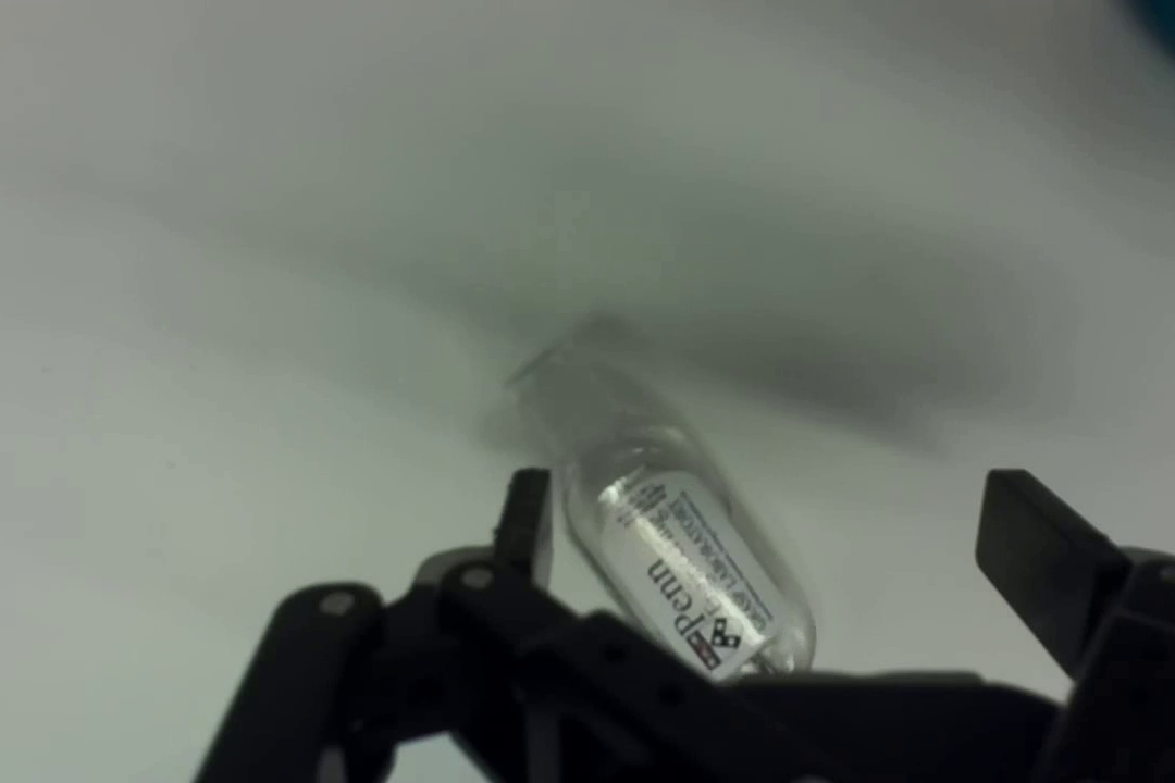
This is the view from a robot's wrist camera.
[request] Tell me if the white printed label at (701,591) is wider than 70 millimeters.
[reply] Nope
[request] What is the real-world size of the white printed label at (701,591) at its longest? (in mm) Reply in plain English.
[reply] Roughly 44 millimeters.
